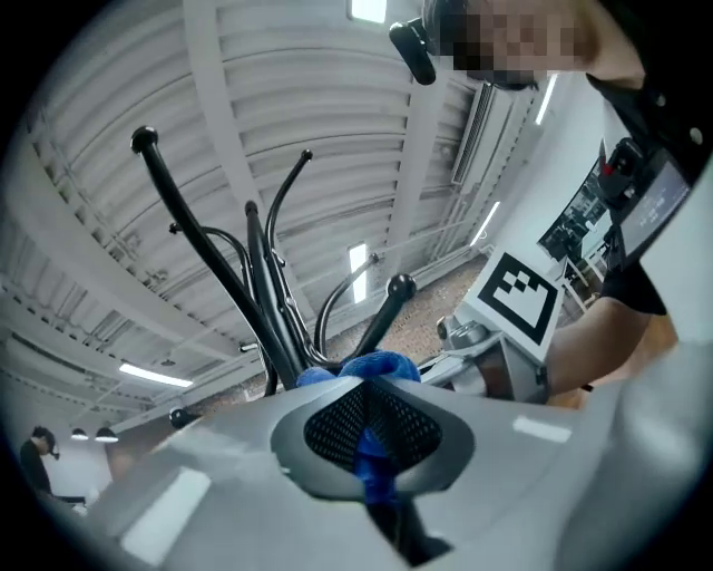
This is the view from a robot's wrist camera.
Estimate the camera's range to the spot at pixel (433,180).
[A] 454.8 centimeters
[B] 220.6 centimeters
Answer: [B]
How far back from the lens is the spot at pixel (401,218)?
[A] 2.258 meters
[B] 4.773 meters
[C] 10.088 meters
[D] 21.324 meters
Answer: [A]
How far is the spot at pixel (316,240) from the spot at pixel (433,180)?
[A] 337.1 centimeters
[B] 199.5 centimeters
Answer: [B]
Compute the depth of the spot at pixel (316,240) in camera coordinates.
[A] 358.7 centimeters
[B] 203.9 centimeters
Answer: [B]
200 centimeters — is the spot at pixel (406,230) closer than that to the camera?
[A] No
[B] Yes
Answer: [A]
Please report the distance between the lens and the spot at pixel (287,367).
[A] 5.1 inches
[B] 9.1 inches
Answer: [A]
